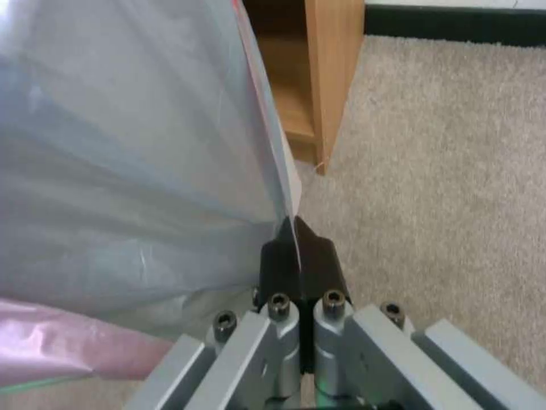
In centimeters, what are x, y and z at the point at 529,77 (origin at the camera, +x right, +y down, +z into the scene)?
(48.1, -18.3, 51.5)

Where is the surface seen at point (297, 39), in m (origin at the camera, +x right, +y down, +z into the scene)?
(0.051, -0.265, 0.579)

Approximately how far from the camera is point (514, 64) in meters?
0.534

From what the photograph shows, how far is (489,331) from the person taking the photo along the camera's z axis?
1.168ft

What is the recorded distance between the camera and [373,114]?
54.0cm

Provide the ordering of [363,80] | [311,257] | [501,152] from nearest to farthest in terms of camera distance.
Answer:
[311,257]
[501,152]
[363,80]

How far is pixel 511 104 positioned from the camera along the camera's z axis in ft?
1.635

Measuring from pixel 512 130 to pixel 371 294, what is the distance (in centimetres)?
34.4

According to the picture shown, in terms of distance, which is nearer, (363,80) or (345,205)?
(345,205)

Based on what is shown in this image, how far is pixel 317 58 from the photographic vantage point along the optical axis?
1.249 ft

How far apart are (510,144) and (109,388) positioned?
706mm

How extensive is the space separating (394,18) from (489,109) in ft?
0.786

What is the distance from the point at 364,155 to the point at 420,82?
0.598 feet

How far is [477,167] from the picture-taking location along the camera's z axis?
457mm

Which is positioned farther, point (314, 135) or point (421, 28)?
point (421, 28)

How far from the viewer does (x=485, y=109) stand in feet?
1.648

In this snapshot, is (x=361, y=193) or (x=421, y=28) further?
(x=421, y=28)

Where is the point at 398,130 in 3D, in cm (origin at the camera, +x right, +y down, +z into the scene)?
(23.3, -10.7, 51.4)

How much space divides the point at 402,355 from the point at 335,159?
0.462m

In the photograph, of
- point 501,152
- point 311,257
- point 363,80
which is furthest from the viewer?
point 363,80

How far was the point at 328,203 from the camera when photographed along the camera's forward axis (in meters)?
0.475

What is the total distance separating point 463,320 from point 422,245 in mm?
90

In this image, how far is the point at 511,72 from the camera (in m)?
0.527
